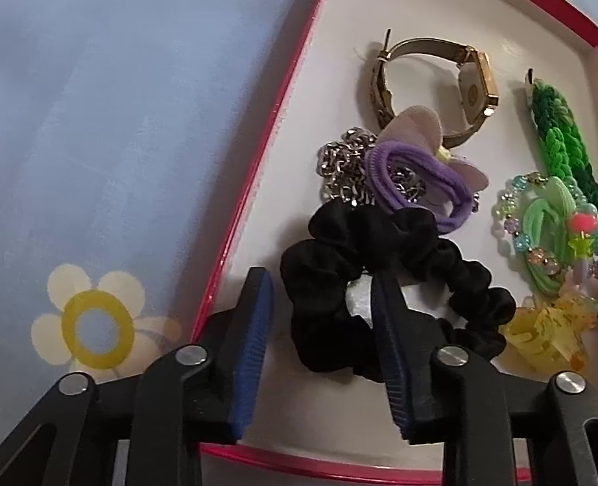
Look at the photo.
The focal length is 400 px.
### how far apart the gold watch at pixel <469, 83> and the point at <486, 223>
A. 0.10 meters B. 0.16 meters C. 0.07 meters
C

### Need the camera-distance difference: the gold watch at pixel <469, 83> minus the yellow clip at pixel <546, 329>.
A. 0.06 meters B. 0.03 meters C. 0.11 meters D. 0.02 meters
B

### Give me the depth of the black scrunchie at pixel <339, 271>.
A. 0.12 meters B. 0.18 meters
A

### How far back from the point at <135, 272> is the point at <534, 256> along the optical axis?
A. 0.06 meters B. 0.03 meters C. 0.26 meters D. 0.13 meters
B

